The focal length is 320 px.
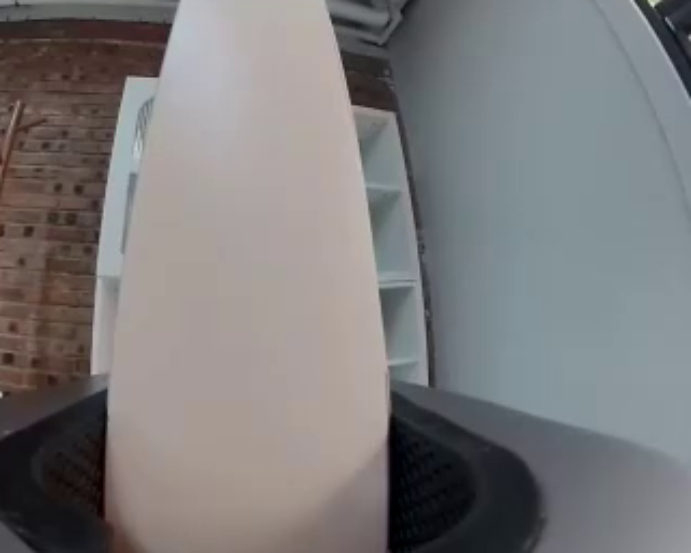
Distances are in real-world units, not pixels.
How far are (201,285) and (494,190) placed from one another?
4.426ft

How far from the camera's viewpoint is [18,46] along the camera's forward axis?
2.491ft

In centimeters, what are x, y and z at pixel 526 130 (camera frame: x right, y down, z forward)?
(66.7, -48.5, 107.3)

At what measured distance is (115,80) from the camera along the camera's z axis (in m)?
0.996

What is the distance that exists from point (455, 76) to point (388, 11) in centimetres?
47.2

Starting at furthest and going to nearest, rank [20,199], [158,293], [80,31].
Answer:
[80,31] > [20,199] > [158,293]

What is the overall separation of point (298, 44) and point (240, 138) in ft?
0.147

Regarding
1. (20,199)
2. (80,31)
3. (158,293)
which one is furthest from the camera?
(80,31)

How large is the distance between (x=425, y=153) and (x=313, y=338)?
1.638m

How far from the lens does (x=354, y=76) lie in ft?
5.135

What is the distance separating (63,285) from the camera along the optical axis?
0.868m

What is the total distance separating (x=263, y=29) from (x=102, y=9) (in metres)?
1.811

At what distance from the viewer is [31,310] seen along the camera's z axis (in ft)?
2.634

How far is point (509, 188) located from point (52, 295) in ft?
5.542

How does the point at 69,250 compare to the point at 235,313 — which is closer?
the point at 235,313

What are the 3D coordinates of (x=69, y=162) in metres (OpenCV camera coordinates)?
(-1.035, -0.413, 0.896)

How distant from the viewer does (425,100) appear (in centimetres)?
149.5

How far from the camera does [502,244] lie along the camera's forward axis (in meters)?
1.221

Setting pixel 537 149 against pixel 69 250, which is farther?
pixel 537 149

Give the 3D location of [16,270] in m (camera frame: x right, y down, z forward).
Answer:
(-1.136, 0.028, 0.781)

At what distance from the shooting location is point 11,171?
77.5 centimetres

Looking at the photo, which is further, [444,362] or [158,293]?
[444,362]

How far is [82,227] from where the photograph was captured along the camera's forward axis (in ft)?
3.001
